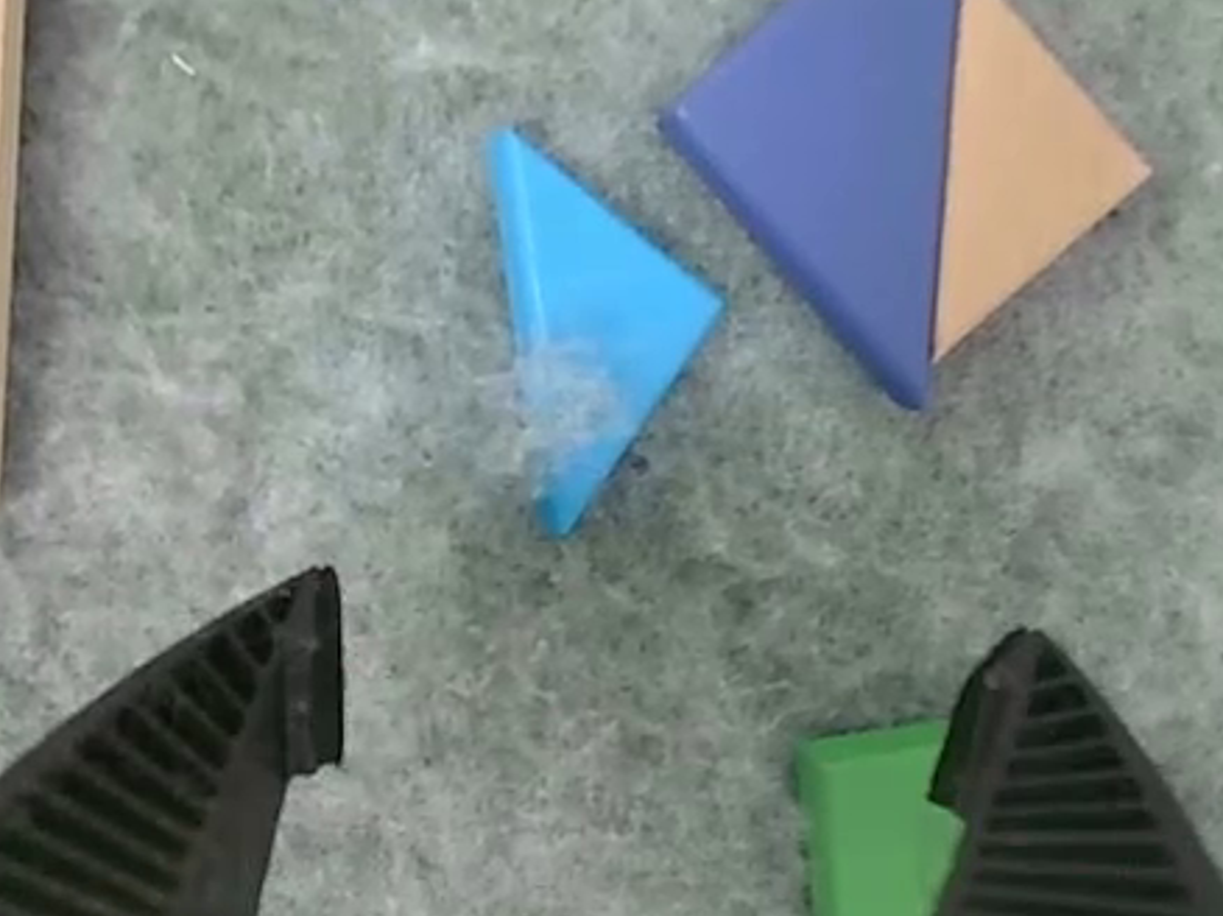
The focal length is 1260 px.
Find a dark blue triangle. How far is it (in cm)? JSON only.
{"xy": [853, 115], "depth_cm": 14.8}
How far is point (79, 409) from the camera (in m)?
0.151
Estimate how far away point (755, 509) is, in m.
0.157
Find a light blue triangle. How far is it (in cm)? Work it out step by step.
Position in the image: (584, 314)
Edges: (512, 334), (720, 307)
Size in the image = √((720 − 512)² + (334 − 307)²) = 210 px
Physical size ≈ 2.5 cm
Depth = focal length × physical size / size in the image = 1260 × 2.5 / 210 = 15.0 cm
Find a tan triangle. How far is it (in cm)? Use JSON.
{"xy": [1014, 160], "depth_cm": 14.9}
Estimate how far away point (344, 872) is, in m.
0.157
